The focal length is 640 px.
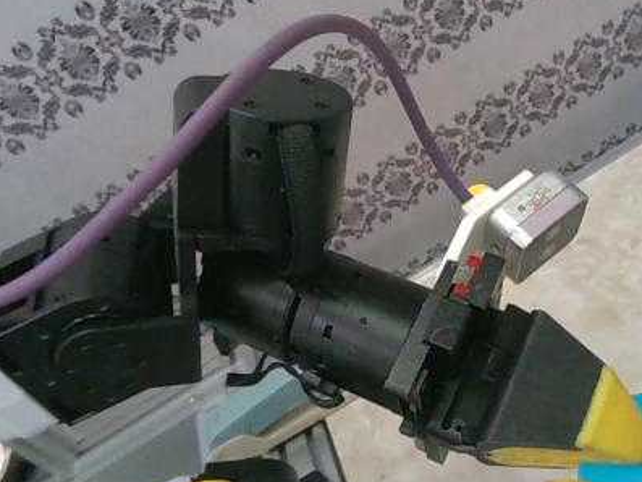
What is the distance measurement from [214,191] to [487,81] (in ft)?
1.54

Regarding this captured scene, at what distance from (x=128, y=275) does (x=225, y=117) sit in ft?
0.25

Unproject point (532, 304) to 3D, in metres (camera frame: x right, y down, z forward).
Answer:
(0.195, 0.059, 0.568)

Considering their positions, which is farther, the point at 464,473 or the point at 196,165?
the point at 464,473

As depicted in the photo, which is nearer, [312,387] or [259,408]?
[312,387]

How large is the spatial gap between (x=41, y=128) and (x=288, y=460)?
1.194ft

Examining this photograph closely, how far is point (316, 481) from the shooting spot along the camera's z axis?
0.54 meters

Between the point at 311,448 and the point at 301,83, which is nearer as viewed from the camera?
the point at 301,83

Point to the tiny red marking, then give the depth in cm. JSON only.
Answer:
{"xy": [474, 259], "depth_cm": 25.2}

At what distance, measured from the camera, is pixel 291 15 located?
0.56 metres

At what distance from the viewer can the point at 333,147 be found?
9.75 inches

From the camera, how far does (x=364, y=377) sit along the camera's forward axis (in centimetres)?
26.3

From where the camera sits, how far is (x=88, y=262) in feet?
0.85

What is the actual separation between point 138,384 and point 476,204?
0.16m

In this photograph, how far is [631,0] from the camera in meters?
0.63

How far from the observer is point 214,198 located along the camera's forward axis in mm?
250

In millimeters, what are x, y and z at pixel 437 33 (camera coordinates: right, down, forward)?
(111, -197, 604)

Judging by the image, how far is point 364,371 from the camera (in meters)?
0.26
